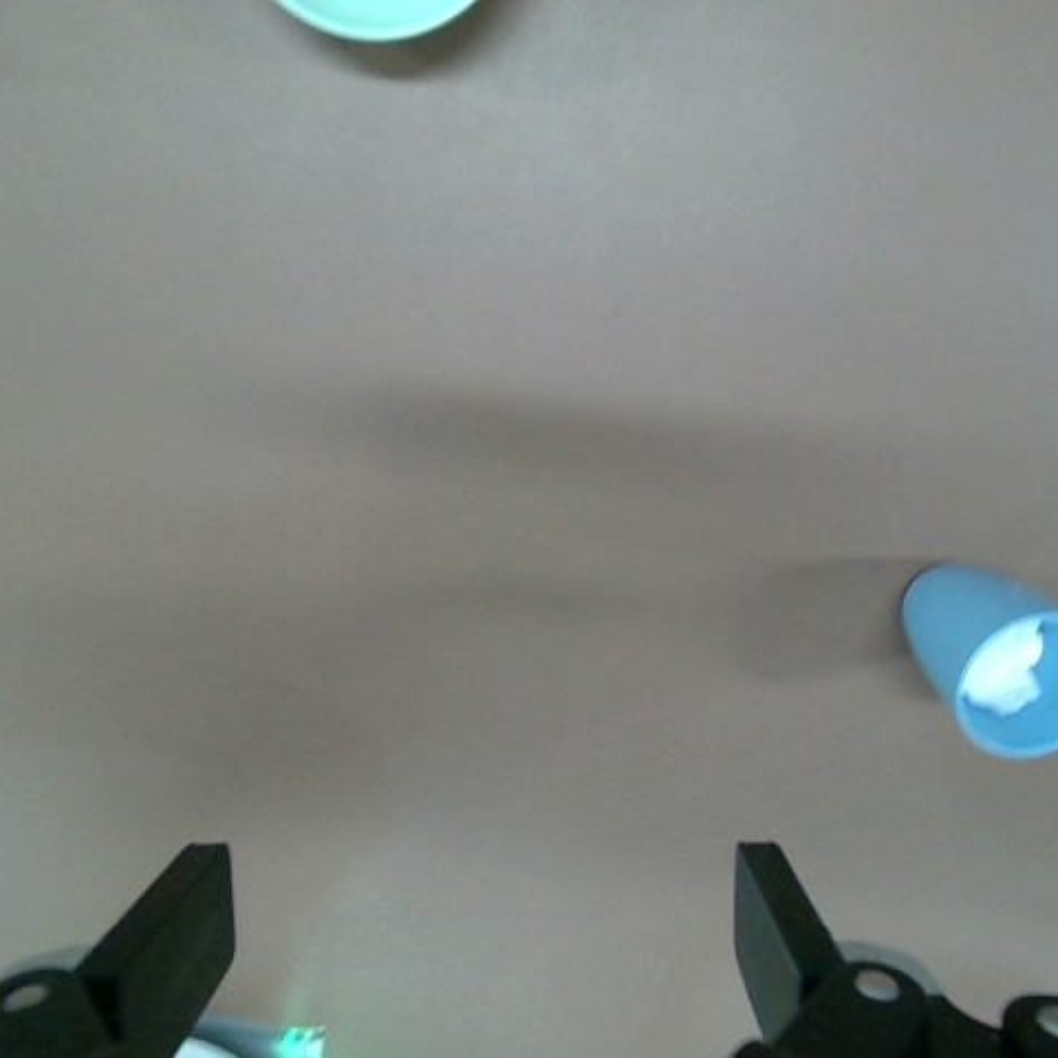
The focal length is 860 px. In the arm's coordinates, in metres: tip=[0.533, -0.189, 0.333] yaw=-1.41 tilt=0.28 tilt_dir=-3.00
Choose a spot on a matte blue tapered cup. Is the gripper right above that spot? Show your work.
Matte blue tapered cup: at (1026, 671)
Spot straight below the gripper: (521, 430)
Offset right in the image: about 0.274 m
Offset up in the image: about -0.124 m
Image right, in the arm's axes = (cos(yaw), sin(yaw)) = (cos(-1.41), sin(-1.41)) = (0.160, -0.987)
Image up, in the arm's axes = (-sin(yaw), cos(yaw)) = (0.987, 0.160)
Move = offset right * image right + offset up * image up = 0.274 * (0.160, -0.987) + (-0.124) * (0.987, 0.160) = (-0.079, -0.290) m
Goal = tip + move = (0.533, -0.189) + (-0.079, -0.290) = (0.454, -0.479) m
Distance to move = sqrt((-0.079)^2 + (-0.290)^2) = 0.301 m
Lined up (within 0.02 m)? 0.301 >= 0.02, so no
